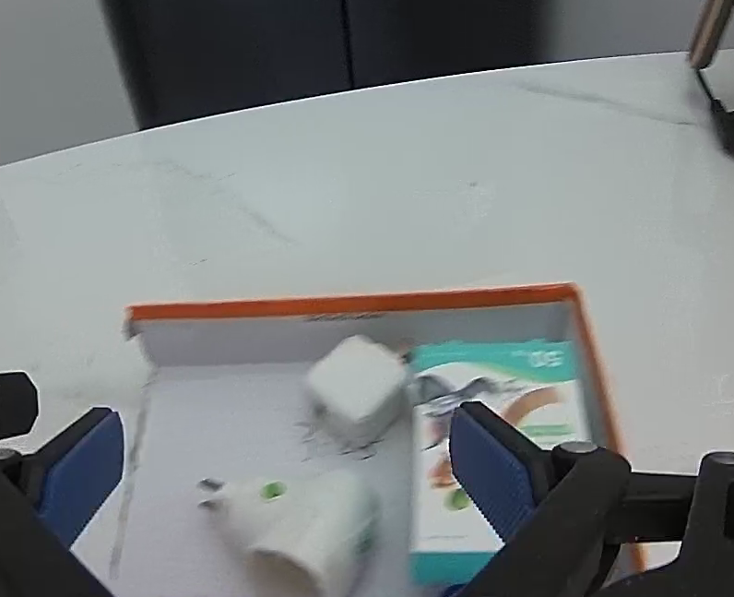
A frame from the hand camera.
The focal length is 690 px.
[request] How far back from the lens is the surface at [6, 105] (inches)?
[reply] About 46.2 in.
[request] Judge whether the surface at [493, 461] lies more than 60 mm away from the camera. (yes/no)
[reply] Yes.
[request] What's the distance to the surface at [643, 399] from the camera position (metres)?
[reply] Depth: 0.342 m.
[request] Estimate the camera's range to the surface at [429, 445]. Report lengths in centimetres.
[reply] Somewhere near 26.3 cm.
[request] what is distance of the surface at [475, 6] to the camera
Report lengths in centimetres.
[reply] About 130.6 cm.
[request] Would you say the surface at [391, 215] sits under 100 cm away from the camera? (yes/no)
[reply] Yes.
